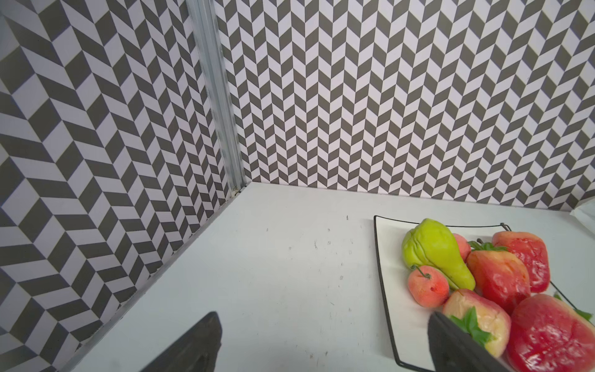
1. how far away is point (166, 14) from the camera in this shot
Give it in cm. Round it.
33
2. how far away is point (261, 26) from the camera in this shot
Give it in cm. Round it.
39
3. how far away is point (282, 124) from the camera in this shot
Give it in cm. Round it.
48
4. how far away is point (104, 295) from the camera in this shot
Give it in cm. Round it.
27
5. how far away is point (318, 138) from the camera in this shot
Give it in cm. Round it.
48
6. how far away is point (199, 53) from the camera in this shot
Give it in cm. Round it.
40
